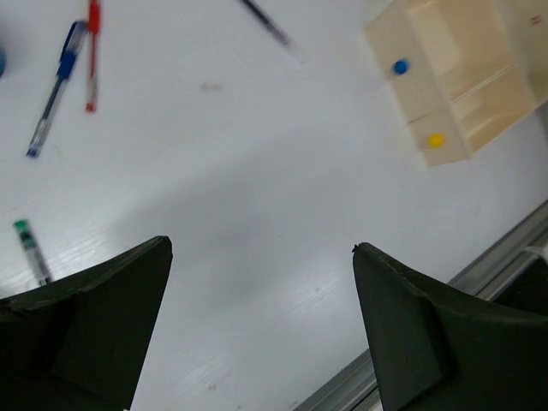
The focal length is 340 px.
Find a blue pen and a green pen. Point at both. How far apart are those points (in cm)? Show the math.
Blue pen: pixel (79, 29), depth ≈ 33.9 cm
Green pen: pixel (32, 253), depth ≈ 31.1 cm
Gap in the image plane ≈ 22.6 cm
Depth gap = 33.9 − 31.1 = 2.8 cm
Straight-line distance = √(gap in the image plane² + depth gap²) = √(22.6² + 2.8²) = 22.8 cm
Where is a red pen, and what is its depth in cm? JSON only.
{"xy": [94, 20], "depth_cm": 34.6}
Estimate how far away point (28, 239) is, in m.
0.31
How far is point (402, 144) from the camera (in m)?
0.49
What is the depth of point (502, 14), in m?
0.59
